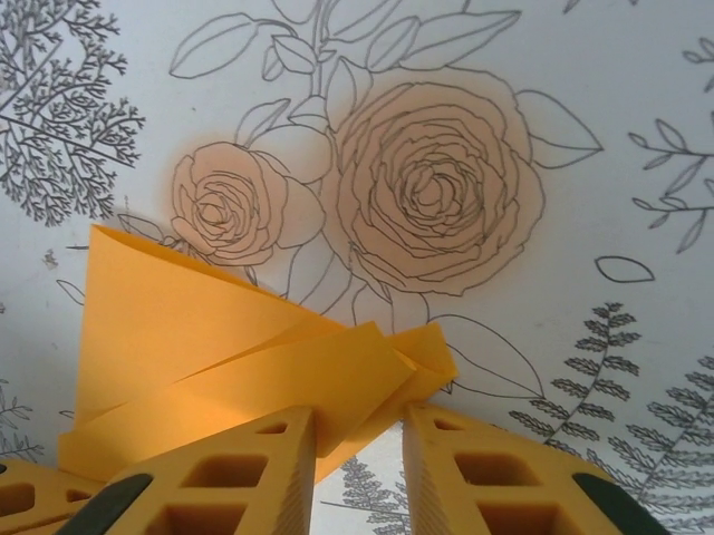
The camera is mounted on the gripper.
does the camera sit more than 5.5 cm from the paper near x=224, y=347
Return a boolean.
true
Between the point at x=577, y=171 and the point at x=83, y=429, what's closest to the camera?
the point at x=577, y=171
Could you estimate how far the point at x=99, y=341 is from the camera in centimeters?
around 10.7 cm
